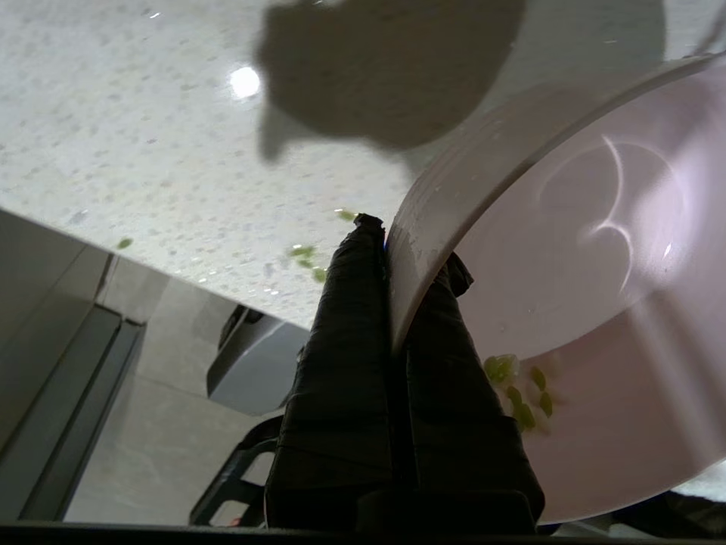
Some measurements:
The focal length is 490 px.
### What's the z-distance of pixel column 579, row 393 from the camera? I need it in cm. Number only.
17.8

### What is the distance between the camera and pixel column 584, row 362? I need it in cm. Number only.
18.2

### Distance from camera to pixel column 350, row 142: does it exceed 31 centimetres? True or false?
false

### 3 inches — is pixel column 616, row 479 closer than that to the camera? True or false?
false

